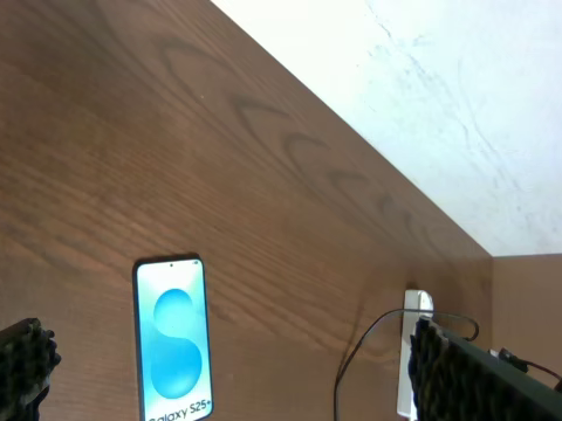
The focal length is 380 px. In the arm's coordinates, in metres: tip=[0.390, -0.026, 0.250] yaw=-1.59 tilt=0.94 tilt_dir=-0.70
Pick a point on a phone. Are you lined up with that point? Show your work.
Phone: pixel (175, 375)
Where the gripper would land, going straight down: (11, 309)
Error right in the image ≈ 0.142 m
Error up in the image ≈ -0.062 m
Image right, in the arm's axes = (cos(yaw), sin(yaw)) = (cos(-1.59), sin(-1.59)) = (-0.019, -1.000)
Image up, in the arm's axes = (-sin(yaw), cos(yaw)) = (1.000, -0.019)
Move = error right · image right + error up · image up = 0.142 · (-0.019, -1.000) + (-0.062) · (1.000, -0.019) = (-0.065, -0.141) m
Goal = tip + move = (0.390, -0.026) + (-0.065, -0.141) = (0.325, -0.167) m
Length of the move = √((-0.065)² + (-0.141)²) = 0.155 m
Lined up (within 0.02 m)? 0.155 ≥ 0.02, so no
